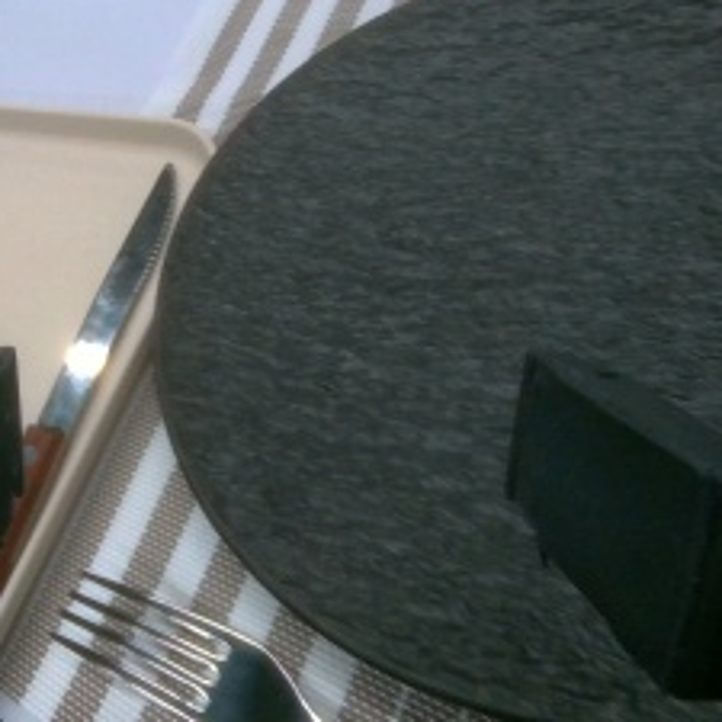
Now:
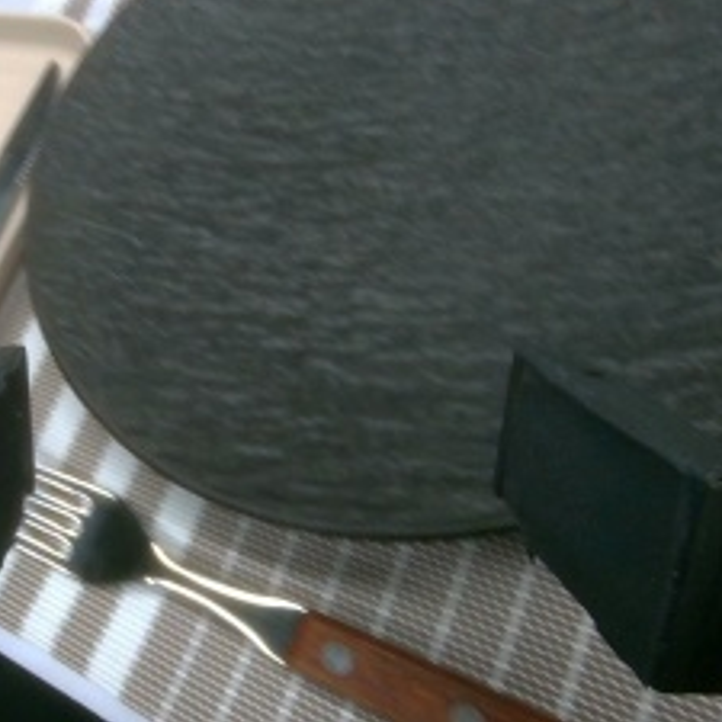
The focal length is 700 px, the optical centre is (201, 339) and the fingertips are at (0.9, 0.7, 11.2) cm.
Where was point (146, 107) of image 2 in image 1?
[275, 217]
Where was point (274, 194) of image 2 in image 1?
[421, 313]
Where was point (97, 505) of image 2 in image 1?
[237, 652]
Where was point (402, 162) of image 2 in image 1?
[565, 282]
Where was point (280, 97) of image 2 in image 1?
[420, 208]
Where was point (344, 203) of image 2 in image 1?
[502, 326]
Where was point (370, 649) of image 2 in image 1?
out of view
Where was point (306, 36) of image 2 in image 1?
[445, 144]
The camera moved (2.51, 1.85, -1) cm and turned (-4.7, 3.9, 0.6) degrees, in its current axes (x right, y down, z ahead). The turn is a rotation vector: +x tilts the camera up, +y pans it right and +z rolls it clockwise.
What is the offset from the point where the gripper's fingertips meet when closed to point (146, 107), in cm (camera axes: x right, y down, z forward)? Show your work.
Match in image 1: (275, 217)
Lens distortion: small
With the camera's turn undone = (275, 217) rotated by (4.7, -3.9, -0.6) degrees = (226, 157)
Disparity in x = 226 - 146 = 80 px
Pixels from centre = 226 - 201 = 25 px
Depth = (focal length * move right - pixels from centre * move ahead) / disparity = (700 * 2.51 - 25 * (-1)) / 80 = (1757 - (-25)) / 80 = 1782 / 80 = 22.3 cm
Right of the camera = (x - centre x) * depth / focal length = (146 - 201) * 22.3 / 700 = -1.8 cm
Down from the camera = (y - centre y) * depth / focal length = (107 - 339) * 22.3 / 700 = -7.4 cm
Offset = (right, down, depth) - fingertips = (-1.8, -7.4, 22.3) - (0.9, 0.7, 11.2) = (-2.7, -8.1, 11.1) cm
If I closed now, would that point be between the fingertips? no
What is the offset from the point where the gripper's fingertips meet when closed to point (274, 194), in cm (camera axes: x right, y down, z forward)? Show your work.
Match in image 1: (421, 313)
Lens distortion: small
With the camera's turn undone = (421, 313) rotated by (4.7, -3.9, -0.6) degrees = (370, 254)
Disparity in x = 370 - 274 = 96 px
Pixels from centre = 370 - 201 = 169 px
Depth = (focal length * move right - pixels from centre * move ahead) / disparity = (700 * 2.51 - 169 * (-1)) / 96 = (1757 - (-169)) / 96 = 1926 / 96 = 20.1 cm
Right of the camera = (x - centre x) * depth / focal length = (274 - 201) * 20.1 / 700 = 2.1 cm
Down from the camera = (y - centre y) * depth / focal length = (194 - 339) * 20.1 / 700 = -4.2 cm
Offset = (right, down, depth) - fingertips = (2.1, -4.2, 20.1) - (0.9, 0.7, 11.2) = (1.2, -4.9, 8.9) cm
If I closed now, would that point be between the fingertips? no
